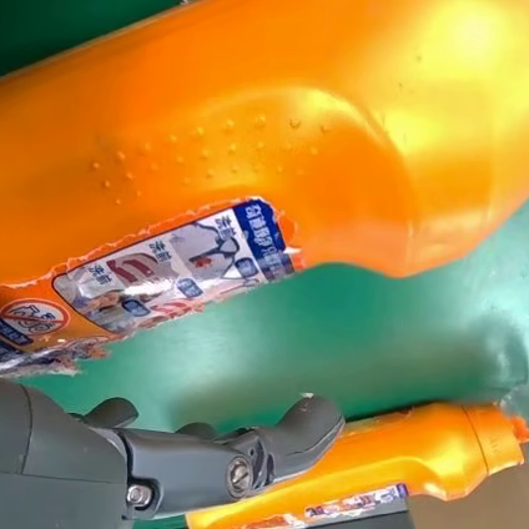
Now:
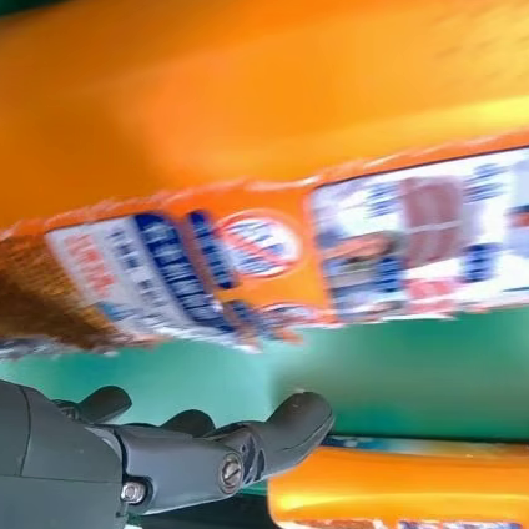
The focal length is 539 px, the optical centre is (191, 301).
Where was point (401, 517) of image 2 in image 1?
[306, 505]
